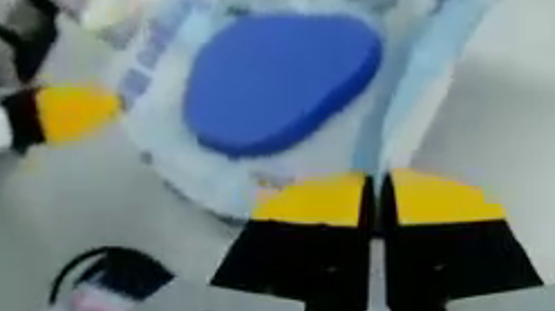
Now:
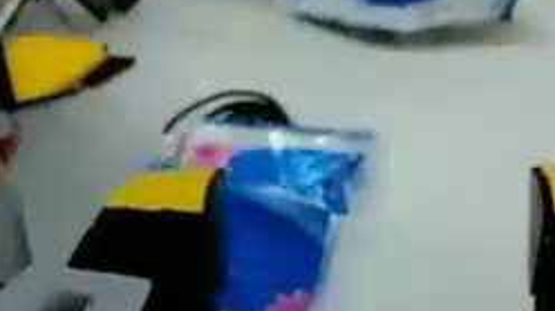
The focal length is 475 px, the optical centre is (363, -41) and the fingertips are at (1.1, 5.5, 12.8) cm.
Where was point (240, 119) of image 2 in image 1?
[117, 282]
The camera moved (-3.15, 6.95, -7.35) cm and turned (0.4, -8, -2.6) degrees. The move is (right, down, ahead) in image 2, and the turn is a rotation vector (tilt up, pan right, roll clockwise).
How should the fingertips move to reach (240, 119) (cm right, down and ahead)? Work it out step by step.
Match in image 1: (117, 282)
Lens distortion: too large to triangulate
Depth by eye ≈ 27.5 cm
Right of the camera ≈ -7.6 cm
Down from the camera ≈ 9.9 cm
Offset = (right, down, depth) - fingertips = (-7.6, 9.9, 27.5) - (1.1, 5.5, 12.8) = (-8.7, 4.4, 14.7) cm
Would the fingertips close on that exact spot? no
